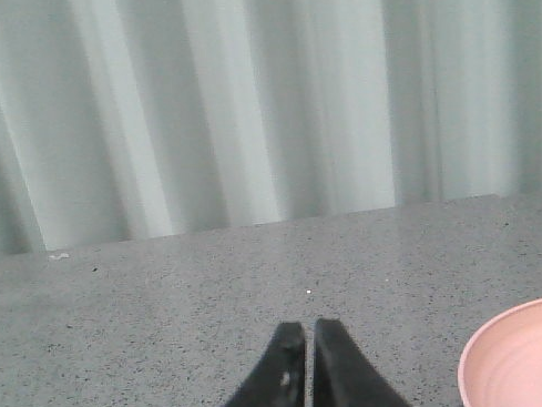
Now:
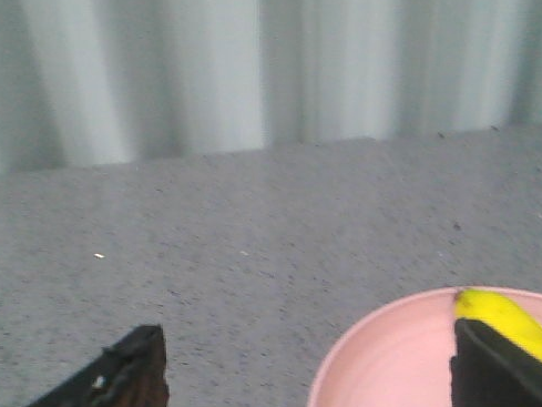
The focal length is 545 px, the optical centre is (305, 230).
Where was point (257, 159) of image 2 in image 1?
[391, 214]
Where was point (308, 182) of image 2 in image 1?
[440, 229]
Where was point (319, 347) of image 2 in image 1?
[462, 344]
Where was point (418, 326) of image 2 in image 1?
out of view
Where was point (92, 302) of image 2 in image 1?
[266, 313]
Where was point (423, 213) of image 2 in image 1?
out of view
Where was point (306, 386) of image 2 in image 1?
[453, 370]
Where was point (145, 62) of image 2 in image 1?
[300, 138]
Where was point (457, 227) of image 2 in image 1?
out of view
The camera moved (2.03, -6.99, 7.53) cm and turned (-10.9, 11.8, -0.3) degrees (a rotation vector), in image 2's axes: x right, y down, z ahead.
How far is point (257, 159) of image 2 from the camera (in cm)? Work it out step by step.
In image 1: (391, 214)
Lens distortion: small
Without the rotation = (391, 214) rotated by (10.9, -11.8, 0.3) degrees = (279, 109)
Shift in y = 109 - 159 = -50 px
Pixels from centre = 109 - 230 = -121 px
Depth = (focal length * move down - pixels from centre * move ahead) / shift = (545 * (-6.99) - (-121) * 7.53) / (-50) = (-3809.55 - (-911.13)) / (-50) = -2898.42 / (-50) = 58.0 cm
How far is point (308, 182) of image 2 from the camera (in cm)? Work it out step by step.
In image 1: (440, 229)
Lens distortion: small
Without the rotation = (440, 229) rotated by (10.9, -11.8, 0.3) degrees = (326, 126)
Shift in y = 126 - 182 = -56 px
Pixels from centre = 126 - 230 = -104 px
Depth = (focal length * move down - pixels from centre * move ahead) / shift = (545 * (-6.99) - (-104) * 7.53) / (-56) = (-3809.55 - (-783.12)) / (-56) = -3026.43 / (-56) = 54.0 cm
